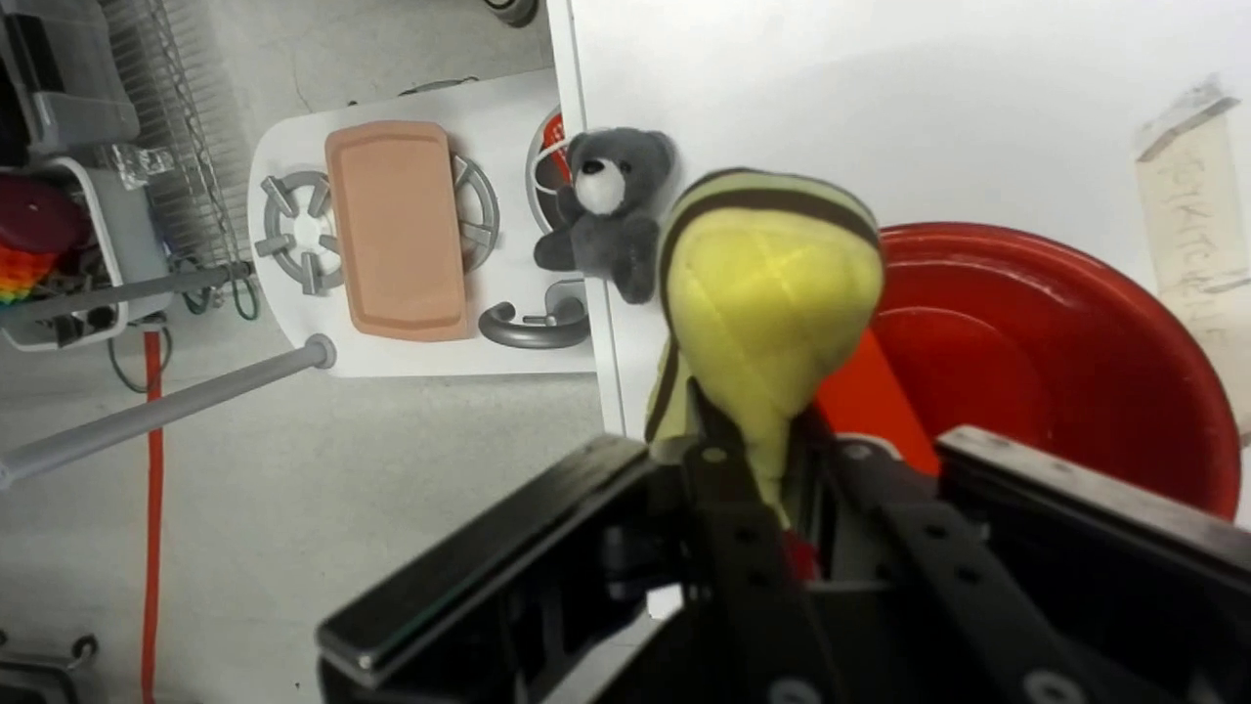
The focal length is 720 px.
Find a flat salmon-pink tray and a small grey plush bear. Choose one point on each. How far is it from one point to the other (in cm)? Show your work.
Flat salmon-pink tray: at (396, 235), depth ≈ 73.9 cm
Small grey plush bear: at (610, 204), depth ≈ 25.2 cm
Offset in the image plane ≈ 23.9 cm
Depth offset = 73.9 − 25.2 = 48.7 cm
Total distance = √(offset in the image plane² + depth offset²) = √(23.9² + 48.7²) = 54.2 cm
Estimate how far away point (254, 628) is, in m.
1.660
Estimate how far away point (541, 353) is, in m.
0.740
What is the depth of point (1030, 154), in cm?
24.2
